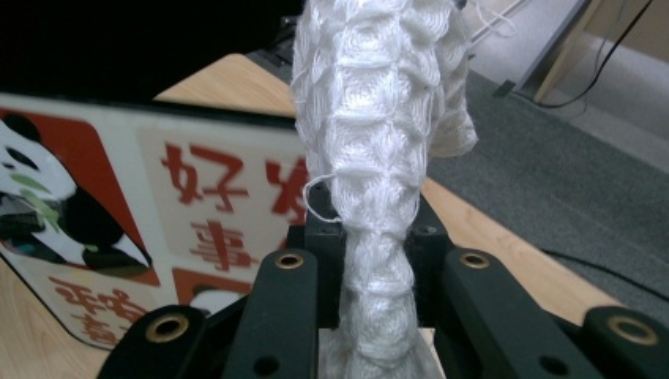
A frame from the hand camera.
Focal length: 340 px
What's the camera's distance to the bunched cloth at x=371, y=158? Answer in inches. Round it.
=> 3
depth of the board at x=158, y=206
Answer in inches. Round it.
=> 8
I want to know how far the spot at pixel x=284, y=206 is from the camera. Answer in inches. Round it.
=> 7
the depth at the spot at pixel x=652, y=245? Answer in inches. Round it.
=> 44
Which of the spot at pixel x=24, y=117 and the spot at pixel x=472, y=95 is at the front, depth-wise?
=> spot at pixel x=24, y=117
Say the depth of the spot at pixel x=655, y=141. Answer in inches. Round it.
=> 53
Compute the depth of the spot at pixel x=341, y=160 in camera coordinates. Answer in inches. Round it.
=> 3
